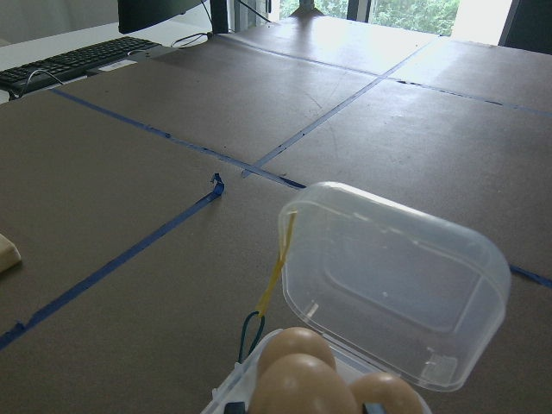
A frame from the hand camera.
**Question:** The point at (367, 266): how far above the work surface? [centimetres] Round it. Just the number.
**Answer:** 5

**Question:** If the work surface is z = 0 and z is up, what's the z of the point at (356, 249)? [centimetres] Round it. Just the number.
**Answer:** 6

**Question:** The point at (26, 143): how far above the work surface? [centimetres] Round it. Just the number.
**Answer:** 0

